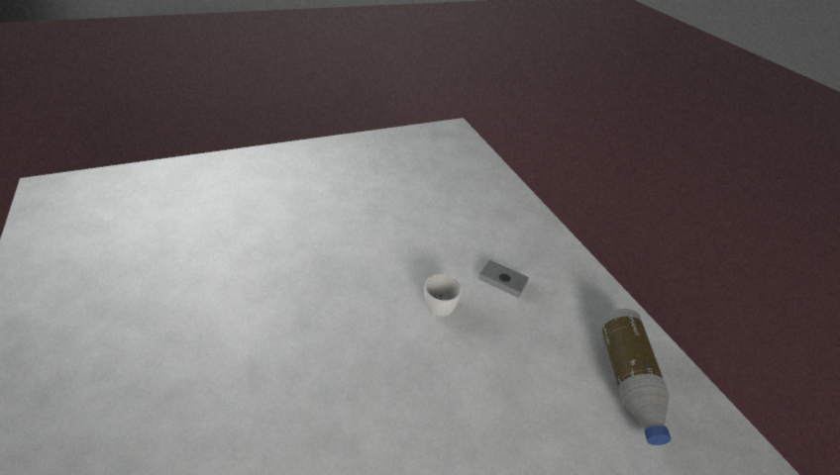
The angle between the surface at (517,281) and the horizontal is 0°.
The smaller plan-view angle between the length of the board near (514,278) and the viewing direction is 63°.
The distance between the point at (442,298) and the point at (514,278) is 5 inches.
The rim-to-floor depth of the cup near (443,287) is 2 inches.
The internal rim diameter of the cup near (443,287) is 2 inches.
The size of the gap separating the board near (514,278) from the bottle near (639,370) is 5 inches.
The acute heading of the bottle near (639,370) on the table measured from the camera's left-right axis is 87°.
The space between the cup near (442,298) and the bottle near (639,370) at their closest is 9 inches.
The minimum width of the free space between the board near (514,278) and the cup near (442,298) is 3 inches.
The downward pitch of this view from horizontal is 42°.
